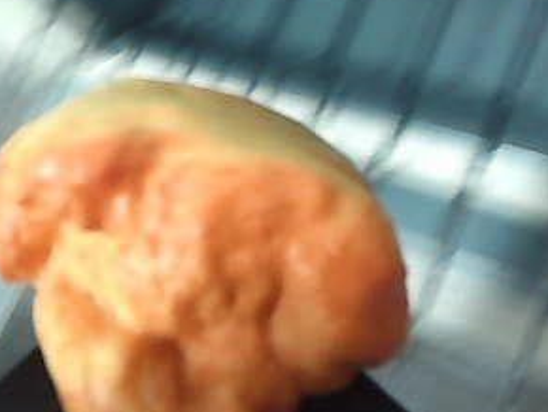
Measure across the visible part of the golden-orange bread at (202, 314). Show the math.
Real size: about 3.8 cm
Edges: (55, 381), (391, 229)
Size in pixels = sqrt((391 - 55)^2 + (381 - 229)^2) = 369 px
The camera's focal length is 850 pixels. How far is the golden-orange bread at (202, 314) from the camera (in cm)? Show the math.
Depth = focal length * real size / size in pixels = 850 * 3.8 / 369 = 8.8 cm
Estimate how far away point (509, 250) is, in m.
0.25
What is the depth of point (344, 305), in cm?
8.4
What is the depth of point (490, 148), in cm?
24.9
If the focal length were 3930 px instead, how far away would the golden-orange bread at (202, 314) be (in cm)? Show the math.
Depth = focal length * real size / size in pixels = 3930 * 3.8 / 369 = 40.5 cm
